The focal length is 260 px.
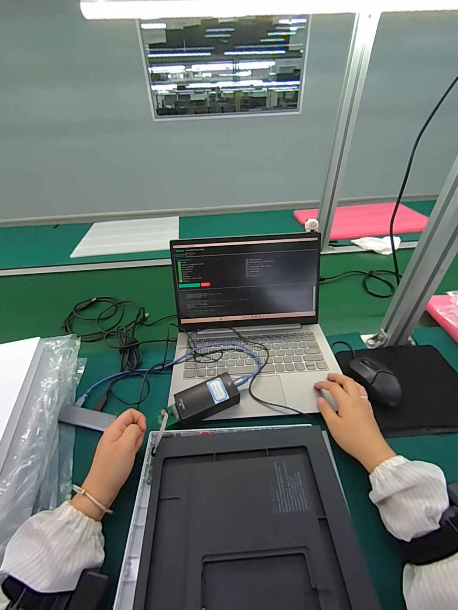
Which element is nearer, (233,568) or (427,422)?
(233,568)

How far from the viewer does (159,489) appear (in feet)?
1.17

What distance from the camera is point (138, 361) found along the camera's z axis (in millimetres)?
545

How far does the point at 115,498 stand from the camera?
358 mm

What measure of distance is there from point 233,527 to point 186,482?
0.08m

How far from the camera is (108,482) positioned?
13.31 inches

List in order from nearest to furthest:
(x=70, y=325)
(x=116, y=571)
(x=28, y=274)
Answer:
(x=116, y=571) < (x=70, y=325) < (x=28, y=274)

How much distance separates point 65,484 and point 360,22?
1046 mm

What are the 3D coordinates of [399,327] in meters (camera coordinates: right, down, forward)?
(0.343, 0.045, 0.532)

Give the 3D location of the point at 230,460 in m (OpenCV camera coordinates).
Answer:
(0.003, 0.222, 0.376)

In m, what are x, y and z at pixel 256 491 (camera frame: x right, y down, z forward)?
(0.036, 0.243, 0.343)

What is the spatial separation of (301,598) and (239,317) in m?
0.43

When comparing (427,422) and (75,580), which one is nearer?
(75,580)

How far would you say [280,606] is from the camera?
26.7 cm

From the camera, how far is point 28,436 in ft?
1.24

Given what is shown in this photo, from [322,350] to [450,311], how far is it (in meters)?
0.34

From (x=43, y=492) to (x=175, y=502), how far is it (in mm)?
198

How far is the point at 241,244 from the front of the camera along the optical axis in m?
0.57

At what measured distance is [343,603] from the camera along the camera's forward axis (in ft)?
0.87

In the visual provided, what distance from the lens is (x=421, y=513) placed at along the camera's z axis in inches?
11.36

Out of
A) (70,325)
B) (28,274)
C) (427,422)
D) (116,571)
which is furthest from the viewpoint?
(28,274)

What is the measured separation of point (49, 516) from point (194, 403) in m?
0.22
